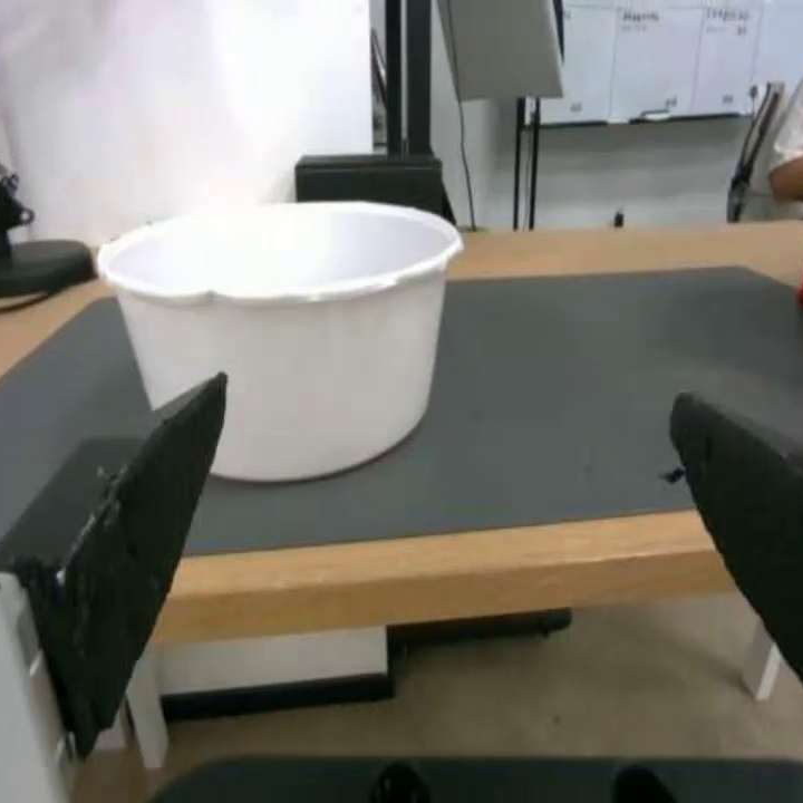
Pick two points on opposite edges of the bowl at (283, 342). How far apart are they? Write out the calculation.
True span ~ 18.7 cm
Edges: (136, 361), (439, 323)
Span in pixels = sqrt((439 - 136)**2 + (361 - 323)**2) = 305 px
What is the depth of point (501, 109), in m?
2.918
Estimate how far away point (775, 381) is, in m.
0.431
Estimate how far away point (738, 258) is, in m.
0.735
